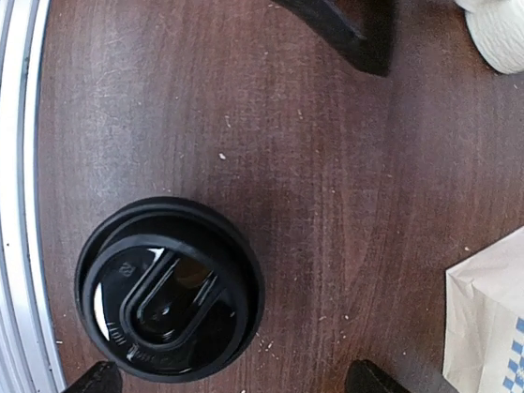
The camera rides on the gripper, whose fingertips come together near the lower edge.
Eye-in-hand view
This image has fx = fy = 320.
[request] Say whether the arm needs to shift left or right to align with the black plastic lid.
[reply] left
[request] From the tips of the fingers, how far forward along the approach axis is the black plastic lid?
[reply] around 0.036 m
